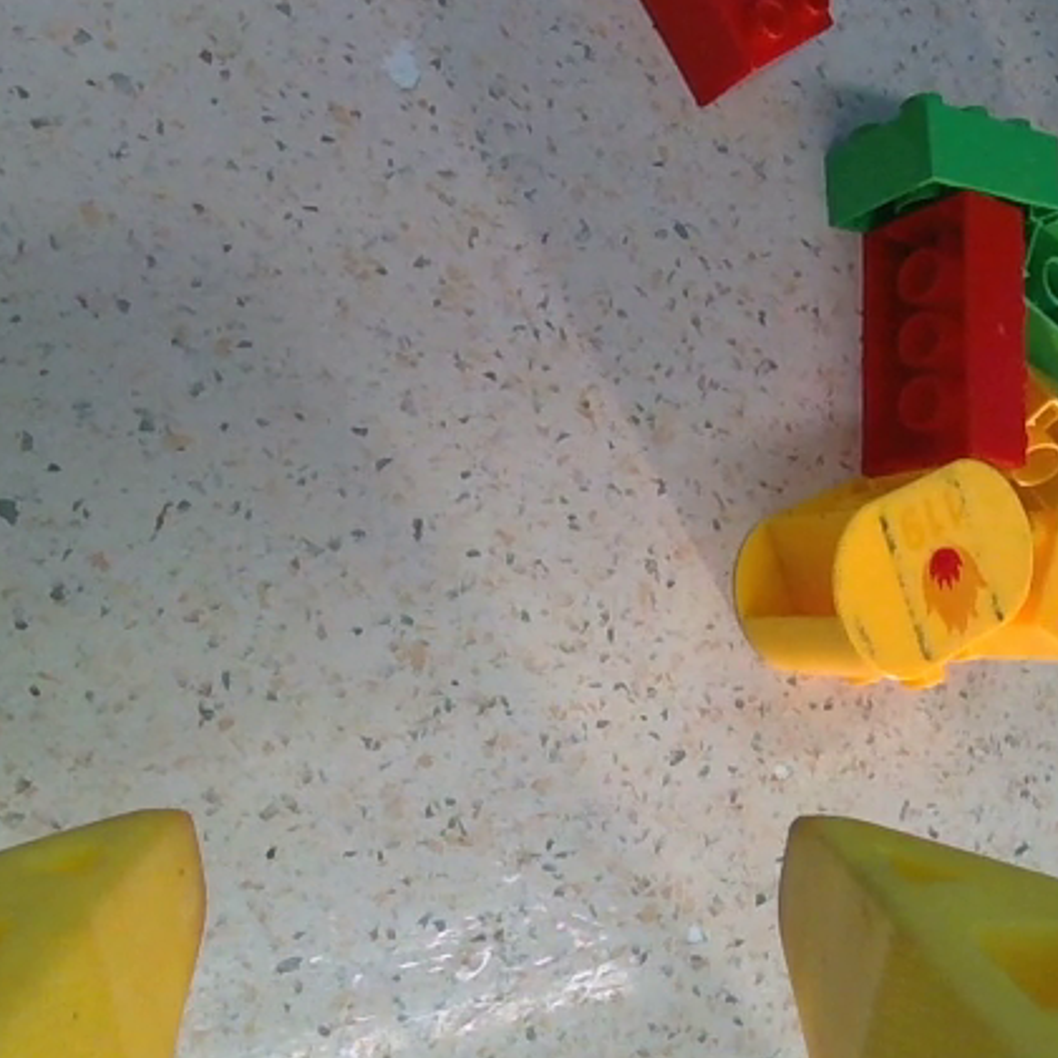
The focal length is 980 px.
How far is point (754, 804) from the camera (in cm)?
22.1
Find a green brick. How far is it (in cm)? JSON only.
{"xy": [933, 149], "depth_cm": 22.3}
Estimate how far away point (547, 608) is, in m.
0.203
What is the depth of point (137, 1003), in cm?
7.8
